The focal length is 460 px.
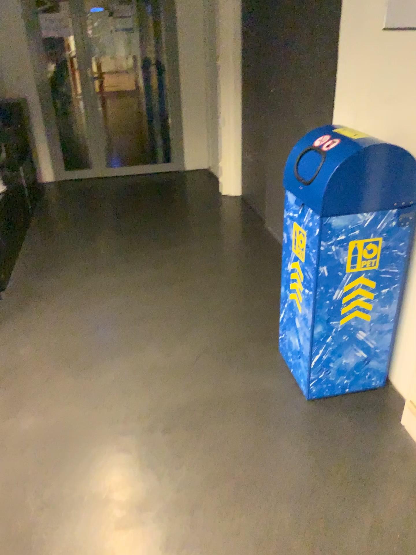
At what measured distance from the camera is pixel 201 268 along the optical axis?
10.4 feet

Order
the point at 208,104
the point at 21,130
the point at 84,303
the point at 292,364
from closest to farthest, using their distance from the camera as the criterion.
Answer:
the point at 292,364, the point at 84,303, the point at 21,130, the point at 208,104

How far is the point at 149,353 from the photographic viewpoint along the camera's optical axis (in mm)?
2359

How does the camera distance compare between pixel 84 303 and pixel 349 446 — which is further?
pixel 84 303

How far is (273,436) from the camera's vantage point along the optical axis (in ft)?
6.01

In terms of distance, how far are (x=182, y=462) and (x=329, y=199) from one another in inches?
43.5

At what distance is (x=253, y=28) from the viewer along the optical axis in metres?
3.41

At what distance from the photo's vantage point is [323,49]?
2.35 metres

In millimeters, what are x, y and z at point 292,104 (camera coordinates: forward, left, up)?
(2822, -523, 1025)

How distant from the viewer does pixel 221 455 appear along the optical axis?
1757mm

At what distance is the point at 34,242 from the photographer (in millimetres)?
3680

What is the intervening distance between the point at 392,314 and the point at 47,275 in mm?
2256

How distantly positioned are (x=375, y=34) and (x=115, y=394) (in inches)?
72.8

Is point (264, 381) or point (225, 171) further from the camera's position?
point (225, 171)

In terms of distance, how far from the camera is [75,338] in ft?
8.16

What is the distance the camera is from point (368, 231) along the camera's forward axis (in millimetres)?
1666

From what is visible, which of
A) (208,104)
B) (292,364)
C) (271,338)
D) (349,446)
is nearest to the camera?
(349,446)

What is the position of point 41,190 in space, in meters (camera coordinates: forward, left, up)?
(4.88, 1.76, 0.85)

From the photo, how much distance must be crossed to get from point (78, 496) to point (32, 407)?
54cm

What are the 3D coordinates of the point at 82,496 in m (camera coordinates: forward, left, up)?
(1.62, 0.44, -0.79)

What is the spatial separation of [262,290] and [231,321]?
38 cm

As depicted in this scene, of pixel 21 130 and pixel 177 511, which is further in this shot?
pixel 21 130

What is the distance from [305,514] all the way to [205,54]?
4.32m
